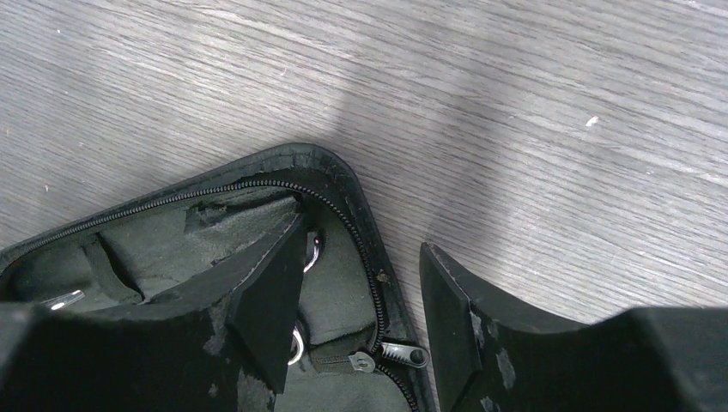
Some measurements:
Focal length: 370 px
Measured from the camera, point column 572, row 314 is 0.15 m away.
Along the camera's viewing axis, point column 157, row 223 is 0.17 m out.
The z-distance from the camera to point column 565, row 69 is 0.12 m.
Measured in 3D, the distance from point column 572, row 314 to point column 157, row 223 is 0.18 m.
Along the camera's viewing axis, point column 478, row 41 is 0.13 m out.
Along the camera's viewing axis, point column 335, row 105 is 0.14 m out.
The depth of point column 215, row 99 is 0.15 m.
